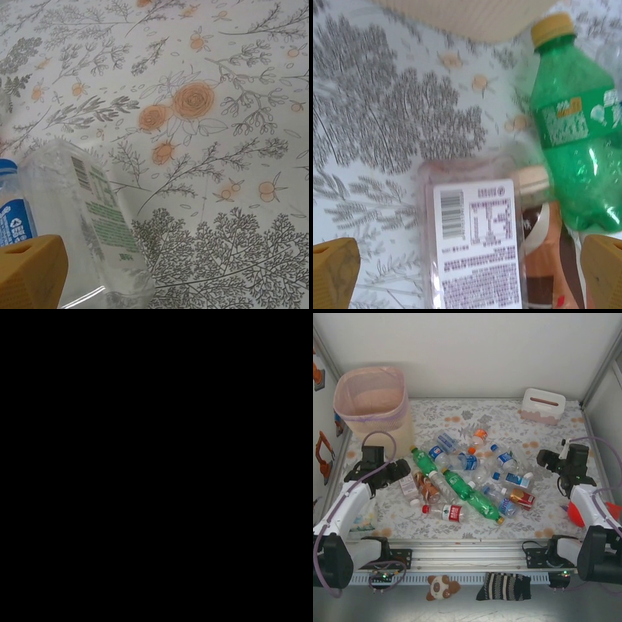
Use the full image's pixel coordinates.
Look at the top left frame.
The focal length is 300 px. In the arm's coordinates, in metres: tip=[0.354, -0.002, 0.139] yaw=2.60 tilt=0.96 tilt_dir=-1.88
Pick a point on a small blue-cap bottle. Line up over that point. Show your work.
Small blue-cap bottle: at (0, 217)
Where the gripper would land: (251, 270)
Gap right in the picture: about -0.169 m
Gap up in the picture: about 0.035 m
Picture right, in the arm's axes = (cos(yaw), sin(yaw)) = (cos(2.60), sin(2.60)) = (-0.857, 0.516)
Picture up, in the arm's axes = (-sin(yaw), cos(yaw)) = (-0.516, -0.857)
Move = gap right * picture right + gap up * picture up = -0.169 * (-0.857, 0.516) + 0.035 * (-0.516, -0.857) = (0.127, -0.117) m
Goal = tip + move = (0.354, -0.002) + (0.127, -0.117) = (0.481, -0.119) m
Distance to move = sqrt(0.127^2 + (-0.117)^2) = 0.173 m
Lined up before moving (within 0.02 m)? 0.173 >= 0.02, so no
